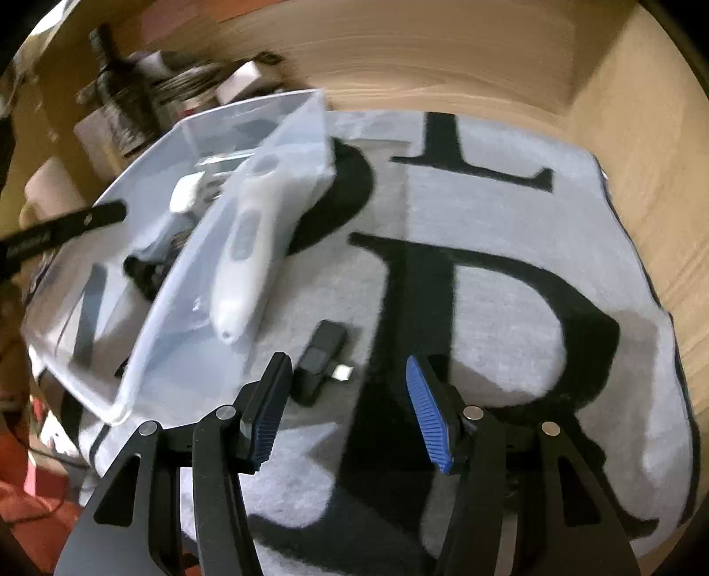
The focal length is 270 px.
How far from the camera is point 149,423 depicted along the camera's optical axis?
0.210ft

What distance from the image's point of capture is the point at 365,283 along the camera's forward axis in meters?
0.156

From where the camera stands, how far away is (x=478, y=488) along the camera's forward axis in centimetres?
4.6

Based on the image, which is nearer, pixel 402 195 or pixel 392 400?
pixel 392 400

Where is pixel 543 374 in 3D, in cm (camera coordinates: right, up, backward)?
(10.1, -4.2, -10.9)

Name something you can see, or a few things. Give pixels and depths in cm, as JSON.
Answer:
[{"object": "small black adapter", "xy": [319, 361], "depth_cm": 12.7}, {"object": "bin", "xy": [248, 133], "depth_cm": 22.4}]

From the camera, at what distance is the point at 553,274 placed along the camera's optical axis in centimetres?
14.2

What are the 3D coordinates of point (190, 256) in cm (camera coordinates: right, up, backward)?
(-5.5, 1.3, -8.4)

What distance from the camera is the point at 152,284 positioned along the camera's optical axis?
0.158 meters

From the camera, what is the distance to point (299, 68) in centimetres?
29.9

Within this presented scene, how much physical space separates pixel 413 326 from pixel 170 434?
11.9cm

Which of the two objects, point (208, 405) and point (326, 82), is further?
point (326, 82)

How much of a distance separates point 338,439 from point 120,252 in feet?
0.862

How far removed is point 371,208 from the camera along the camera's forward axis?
19.4cm

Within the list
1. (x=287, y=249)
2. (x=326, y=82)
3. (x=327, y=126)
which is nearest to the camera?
(x=287, y=249)

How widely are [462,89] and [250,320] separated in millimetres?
387

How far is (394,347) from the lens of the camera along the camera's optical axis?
131 millimetres

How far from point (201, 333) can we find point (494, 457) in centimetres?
15.1
